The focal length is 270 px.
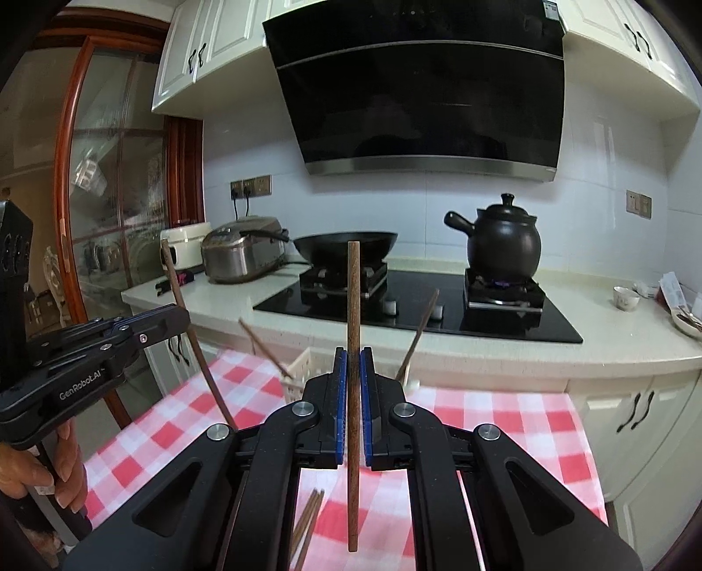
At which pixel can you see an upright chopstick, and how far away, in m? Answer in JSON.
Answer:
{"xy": [353, 286], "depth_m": 0.123}

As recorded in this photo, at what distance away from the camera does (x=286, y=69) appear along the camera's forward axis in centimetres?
64.3

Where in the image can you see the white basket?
(299,374)

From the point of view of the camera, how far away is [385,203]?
3.253 feet

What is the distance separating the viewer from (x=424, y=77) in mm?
581

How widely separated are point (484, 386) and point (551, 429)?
16.7 centimetres

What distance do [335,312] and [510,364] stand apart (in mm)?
397

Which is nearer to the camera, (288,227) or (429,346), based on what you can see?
(429,346)

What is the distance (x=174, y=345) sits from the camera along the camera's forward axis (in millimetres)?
800

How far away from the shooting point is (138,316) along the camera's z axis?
0.437 ft

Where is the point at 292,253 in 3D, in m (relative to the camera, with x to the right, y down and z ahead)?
(-0.267, -0.164, 1.178)

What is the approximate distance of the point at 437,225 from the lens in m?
0.95

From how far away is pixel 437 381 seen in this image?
1.589ft

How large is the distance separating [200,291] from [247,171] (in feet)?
2.13

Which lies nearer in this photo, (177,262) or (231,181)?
(177,262)

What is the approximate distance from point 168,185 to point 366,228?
1107 mm

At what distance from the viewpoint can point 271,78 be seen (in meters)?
0.82

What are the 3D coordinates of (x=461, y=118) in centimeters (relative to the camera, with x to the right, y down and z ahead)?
(32.7, -51.7, 64.8)

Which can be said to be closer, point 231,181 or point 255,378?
point 255,378
